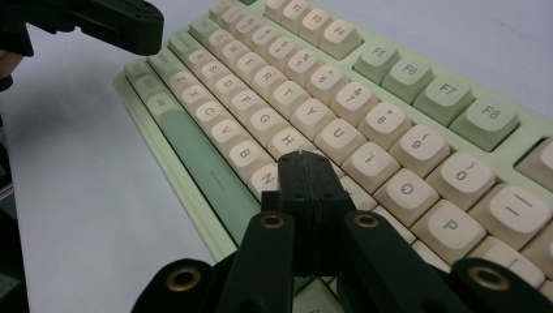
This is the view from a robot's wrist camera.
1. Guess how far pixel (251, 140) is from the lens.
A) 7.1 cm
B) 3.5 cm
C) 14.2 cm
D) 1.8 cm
C)
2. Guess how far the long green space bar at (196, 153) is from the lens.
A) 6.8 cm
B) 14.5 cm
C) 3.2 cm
B)
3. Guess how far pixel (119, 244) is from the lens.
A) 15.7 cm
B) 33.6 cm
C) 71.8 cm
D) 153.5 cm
A)
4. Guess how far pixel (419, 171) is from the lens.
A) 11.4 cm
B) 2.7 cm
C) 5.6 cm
A)
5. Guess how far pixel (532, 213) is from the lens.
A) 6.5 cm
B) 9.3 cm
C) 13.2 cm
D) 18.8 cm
B)
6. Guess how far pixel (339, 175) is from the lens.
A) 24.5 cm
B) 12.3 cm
B)
